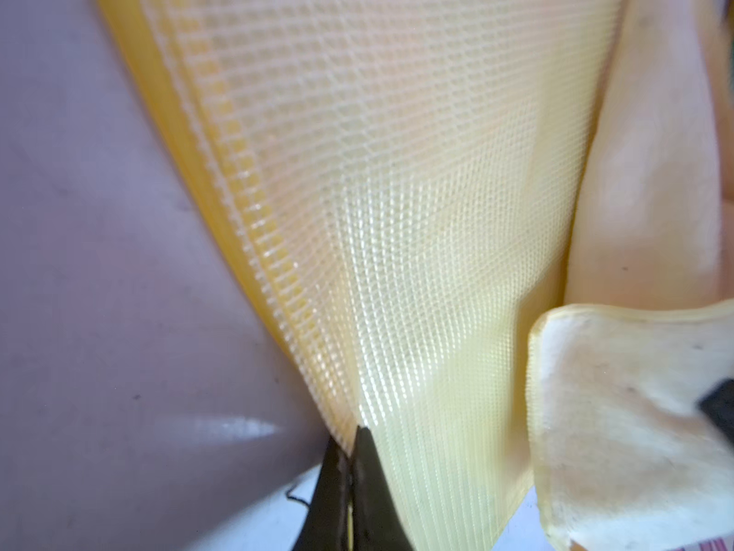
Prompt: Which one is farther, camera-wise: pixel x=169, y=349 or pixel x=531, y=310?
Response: pixel x=531, y=310

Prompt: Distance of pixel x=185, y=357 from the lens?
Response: about 6.1 centimeters

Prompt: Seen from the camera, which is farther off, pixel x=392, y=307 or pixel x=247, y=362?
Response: pixel x=392, y=307

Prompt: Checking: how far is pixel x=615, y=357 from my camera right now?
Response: about 13.8 centimeters

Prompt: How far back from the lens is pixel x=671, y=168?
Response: about 13.9 centimeters

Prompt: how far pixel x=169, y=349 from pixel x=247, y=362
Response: about 1.7 centimeters

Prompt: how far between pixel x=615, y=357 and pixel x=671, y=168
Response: about 7.8 centimeters

